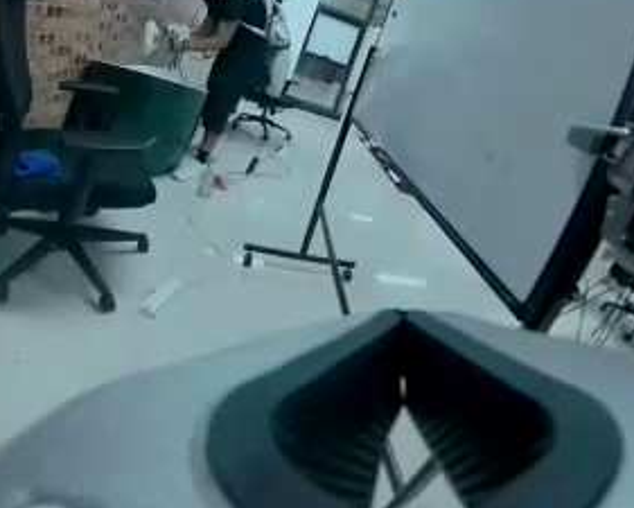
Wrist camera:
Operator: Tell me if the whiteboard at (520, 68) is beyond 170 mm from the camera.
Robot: yes
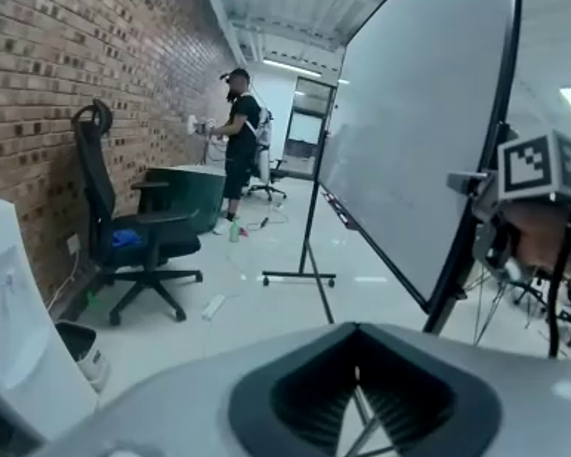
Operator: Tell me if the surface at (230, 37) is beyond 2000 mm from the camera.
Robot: yes
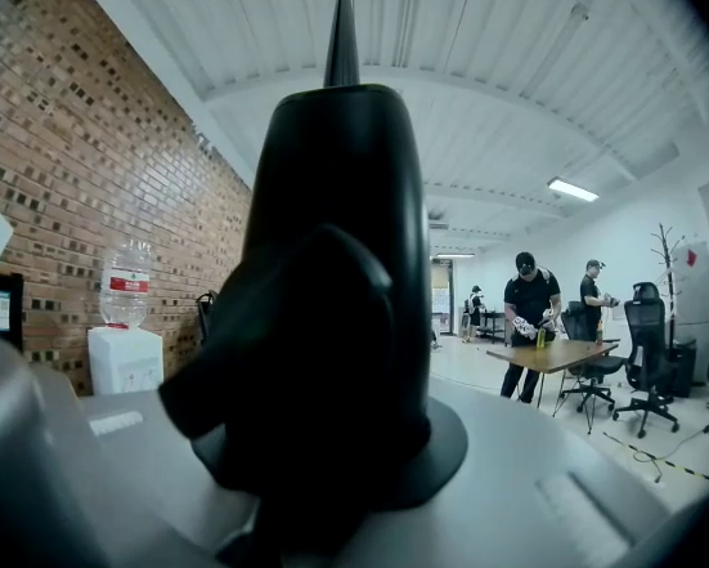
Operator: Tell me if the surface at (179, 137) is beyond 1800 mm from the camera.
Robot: no
